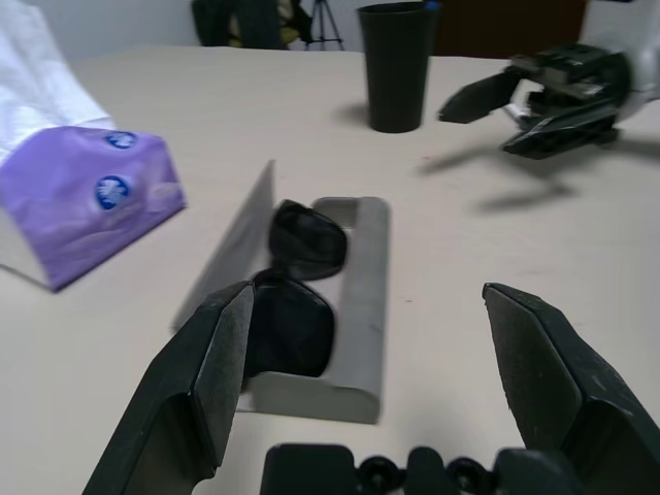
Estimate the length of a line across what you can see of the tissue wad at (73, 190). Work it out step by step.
Physical size ≈ 9.0 cm
Edges: (37, 134), (115, 253)
Apparent size = √((115 - 37)² + (253 - 134)²) = 142 px
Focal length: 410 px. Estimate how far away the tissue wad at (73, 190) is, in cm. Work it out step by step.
Depth = focal length × physical size / apparent size = 410 × 9.0 / 142 = 26.0 cm
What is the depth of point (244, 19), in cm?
153.9
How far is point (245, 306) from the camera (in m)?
0.112
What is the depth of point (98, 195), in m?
0.263
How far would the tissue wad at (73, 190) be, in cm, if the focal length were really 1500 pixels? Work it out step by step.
Depth = focal length × physical size / apparent size = 1500 × 9.0 / 142 = 95.1 cm
